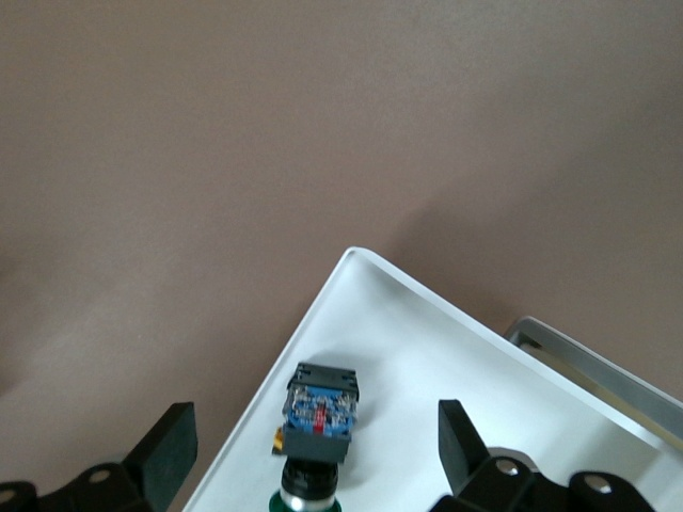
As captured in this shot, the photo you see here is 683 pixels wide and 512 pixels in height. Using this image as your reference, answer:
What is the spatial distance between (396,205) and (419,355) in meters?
0.115

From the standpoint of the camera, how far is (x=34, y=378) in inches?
12.38

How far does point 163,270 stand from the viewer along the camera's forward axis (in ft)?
0.990

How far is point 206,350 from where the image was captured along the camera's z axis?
12.20 inches

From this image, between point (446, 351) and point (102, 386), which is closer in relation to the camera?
point (446, 351)

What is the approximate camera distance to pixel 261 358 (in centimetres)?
31.0

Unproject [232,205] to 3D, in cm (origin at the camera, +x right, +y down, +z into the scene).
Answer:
(-8.0, -3.7, 29.5)

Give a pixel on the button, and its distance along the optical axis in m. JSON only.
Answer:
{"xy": [316, 421], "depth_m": 0.206}

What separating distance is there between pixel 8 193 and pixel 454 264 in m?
0.327

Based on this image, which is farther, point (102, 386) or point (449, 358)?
point (102, 386)

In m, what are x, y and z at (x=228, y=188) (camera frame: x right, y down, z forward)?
(-0.082, -0.049, 0.293)

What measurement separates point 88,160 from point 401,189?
22.4 centimetres

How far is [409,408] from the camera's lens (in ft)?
0.756

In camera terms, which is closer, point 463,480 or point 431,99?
point 463,480

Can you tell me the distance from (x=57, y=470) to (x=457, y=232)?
36.3cm

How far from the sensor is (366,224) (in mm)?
296

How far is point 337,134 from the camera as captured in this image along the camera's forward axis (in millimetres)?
288

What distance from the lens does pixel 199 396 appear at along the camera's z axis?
1.033 ft
